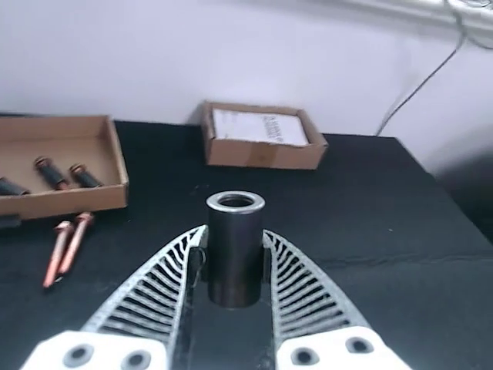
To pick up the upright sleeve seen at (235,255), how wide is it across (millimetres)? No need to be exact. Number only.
20

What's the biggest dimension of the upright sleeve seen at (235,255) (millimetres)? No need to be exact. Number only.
43

